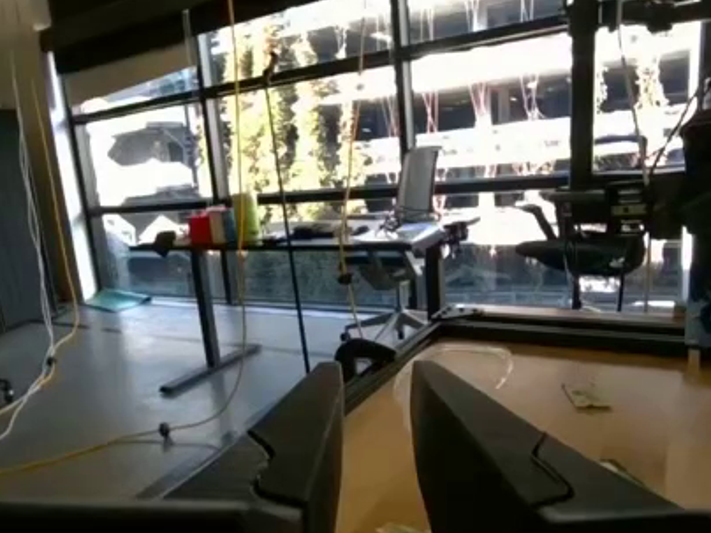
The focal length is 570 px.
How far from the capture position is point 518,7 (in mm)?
2930

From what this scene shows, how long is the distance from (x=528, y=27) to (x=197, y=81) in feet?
6.841

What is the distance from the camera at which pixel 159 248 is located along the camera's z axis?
2544 millimetres

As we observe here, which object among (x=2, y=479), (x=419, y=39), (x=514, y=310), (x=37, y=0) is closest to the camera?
(x=514, y=310)

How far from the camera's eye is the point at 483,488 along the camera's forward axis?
0.068 metres

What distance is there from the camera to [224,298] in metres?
3.912

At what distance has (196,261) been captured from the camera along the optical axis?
9.220 feet

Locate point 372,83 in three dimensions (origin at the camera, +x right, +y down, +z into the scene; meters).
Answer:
(0.085, -1.044, 3.311)

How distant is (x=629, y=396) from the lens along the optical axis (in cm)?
59.4

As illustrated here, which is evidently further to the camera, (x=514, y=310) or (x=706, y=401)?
(x=514, y=310)

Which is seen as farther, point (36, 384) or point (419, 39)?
point (419, 39)

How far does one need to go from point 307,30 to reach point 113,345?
2.290 metres

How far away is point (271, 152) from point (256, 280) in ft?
2.788

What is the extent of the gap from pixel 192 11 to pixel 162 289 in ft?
6.494

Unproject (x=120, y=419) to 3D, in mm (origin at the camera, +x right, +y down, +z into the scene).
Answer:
(-1059, 688, 2450)

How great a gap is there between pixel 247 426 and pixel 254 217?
880mm

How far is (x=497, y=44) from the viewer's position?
3.010m

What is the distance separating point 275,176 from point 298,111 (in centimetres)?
43.0

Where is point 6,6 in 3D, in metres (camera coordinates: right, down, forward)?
(-2.498, -1.863, 3.906)

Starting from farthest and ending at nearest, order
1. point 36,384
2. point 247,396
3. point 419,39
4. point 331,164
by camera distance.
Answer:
point 331,164 → point 419,39 → point 36,384 → point 247,396

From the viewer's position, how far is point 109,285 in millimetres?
4487

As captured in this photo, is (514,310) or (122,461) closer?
(514,310)

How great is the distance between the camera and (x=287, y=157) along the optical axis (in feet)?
11.782
